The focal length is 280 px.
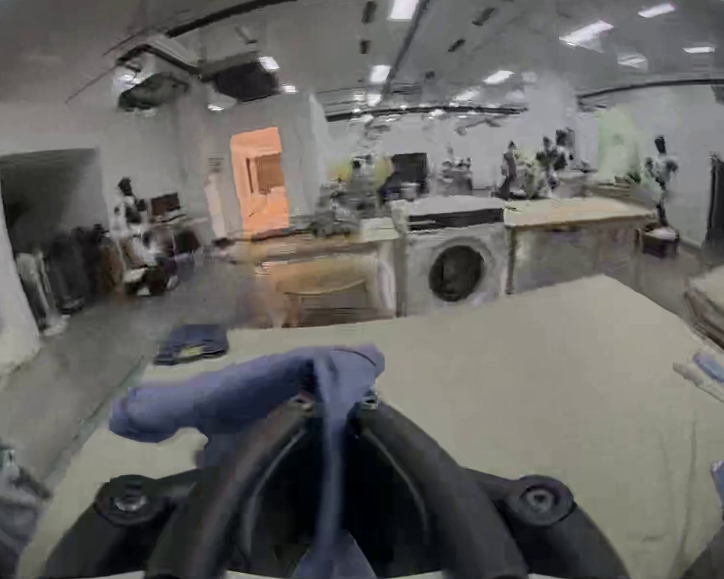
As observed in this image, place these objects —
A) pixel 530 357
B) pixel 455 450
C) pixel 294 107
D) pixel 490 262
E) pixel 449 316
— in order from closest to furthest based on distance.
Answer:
pixel 455 450 < pixel 530 357 < pixel 449 316 < pixel 490 262 < pixel 294 107

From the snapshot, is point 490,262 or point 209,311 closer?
point 490,262

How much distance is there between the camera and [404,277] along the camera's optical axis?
159.0 cm

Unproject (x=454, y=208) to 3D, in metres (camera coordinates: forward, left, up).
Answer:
(1.451, -0.516, 0.431)

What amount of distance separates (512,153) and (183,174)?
7.493m

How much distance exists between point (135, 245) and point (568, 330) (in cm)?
408.7

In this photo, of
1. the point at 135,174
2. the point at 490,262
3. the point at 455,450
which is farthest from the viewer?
the point at 135,174

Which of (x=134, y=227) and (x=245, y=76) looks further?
(x=245, y=76)

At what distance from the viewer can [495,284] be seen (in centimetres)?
162.5

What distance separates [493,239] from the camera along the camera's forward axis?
147.7 centimetres

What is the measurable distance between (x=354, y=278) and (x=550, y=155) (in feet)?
13.730

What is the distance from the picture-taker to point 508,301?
1.055 metres

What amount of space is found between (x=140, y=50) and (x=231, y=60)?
168.9 centimetres

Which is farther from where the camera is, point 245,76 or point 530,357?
point 245,76

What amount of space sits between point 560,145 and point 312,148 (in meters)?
4.885

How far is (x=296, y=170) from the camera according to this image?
226.04 inches

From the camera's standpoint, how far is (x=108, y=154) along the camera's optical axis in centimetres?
295.4

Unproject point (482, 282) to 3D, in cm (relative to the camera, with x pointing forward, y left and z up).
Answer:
(161.6, -73.3, 3.3)

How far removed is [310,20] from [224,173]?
4.483 m

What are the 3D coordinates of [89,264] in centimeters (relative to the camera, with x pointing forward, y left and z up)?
(291.7, 414.6, 26.1)

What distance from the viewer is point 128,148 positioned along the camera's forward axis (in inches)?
133.89

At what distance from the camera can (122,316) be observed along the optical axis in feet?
8.408

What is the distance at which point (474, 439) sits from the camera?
54.4 centimetres
